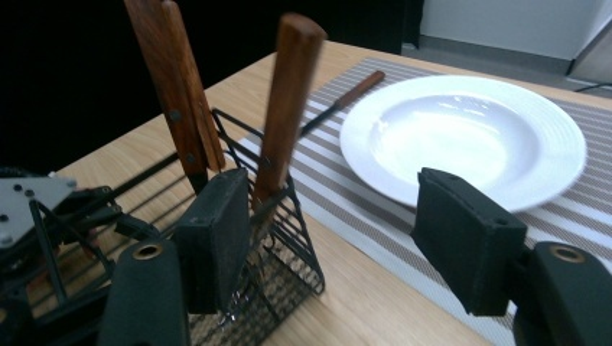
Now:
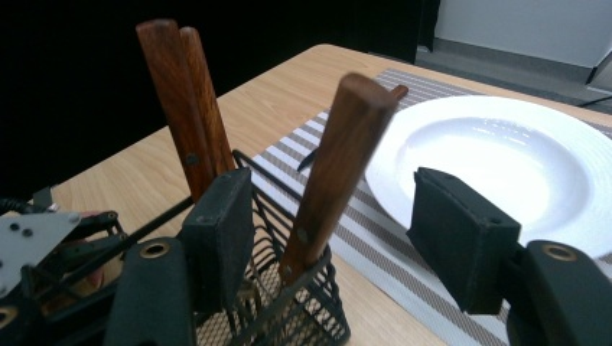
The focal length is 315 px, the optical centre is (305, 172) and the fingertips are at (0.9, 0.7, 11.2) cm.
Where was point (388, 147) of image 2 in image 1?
[363, 123]
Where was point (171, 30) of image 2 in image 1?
[153, 2]
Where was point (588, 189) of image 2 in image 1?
[538, 152]
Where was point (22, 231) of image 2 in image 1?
[24, 191]
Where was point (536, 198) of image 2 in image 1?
[493, 161]
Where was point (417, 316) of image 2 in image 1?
[388, 267]
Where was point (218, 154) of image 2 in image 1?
[199, 113]
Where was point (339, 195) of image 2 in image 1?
[288, 123]
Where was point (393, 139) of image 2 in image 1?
[366, 116]
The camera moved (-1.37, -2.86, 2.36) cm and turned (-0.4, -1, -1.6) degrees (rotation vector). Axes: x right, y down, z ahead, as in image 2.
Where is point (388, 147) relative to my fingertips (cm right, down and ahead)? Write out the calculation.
Same point in image 1: (363, 123)
Lens distortion: small
Without the rotation = (363, 123) rotated by (0.4, 1, 1.6) degrees = (370, 122)
Shift in y = 122 - 147 = -25 px
Pixels from centre = 122 - 172 = -50 px
Depth = (focal length * move down - pixels from centre * move ahead) / shift = (315 * (-2.86) - (-50) * 2.36) / (-25) = (-900.9 - (-118)) / (-25) = -782.9 / (-25) = 31.3 cm
Right of the camera = (x - centre x) * depth / focal length = (388 - 305) * 31.3 / 315 = 8.2 cm
Down from the camera = (y - centre y) * depth / focal length = (147 - 172) * 31.3 / 315 = -2.5 cm
Offset = (right, down, depth) - fingertips = (8.2, -2.5, 31.3) - (0.9, 0.7, 11.2) = (7.3, -3.2, 20.1) cm
Between the fingers? no
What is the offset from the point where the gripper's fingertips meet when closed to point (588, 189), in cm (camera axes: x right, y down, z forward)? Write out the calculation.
Same point in image 1: (538, 152)
Lens distortion: small
Without the rotation = (538, 152) rotated by (0.4, 1, 1.6) degrees = (547, 156)
Shift in x = 547 - 588 = -41 px
Pixels from centre = 547 - 305 = 242 px
Depth = (focal length * move right - pixels from centre * move ahead) / shift = (315 * (-1.37) - 242 * 2.36) / (-41) = (-431.55 - 571.12) / (-41) = -1002.67 / (-41) = 24.5 cm
Right of the camera: about 22.3 cm
Down from the camera: about 1.3 cm
Offset = (right, down, depth) - fingertips = (22.3, 1.3, 24.5) - (0.9, 0.7, 11.2) = (21.4, 0.6, 13.3) cm
Between the fingers? no
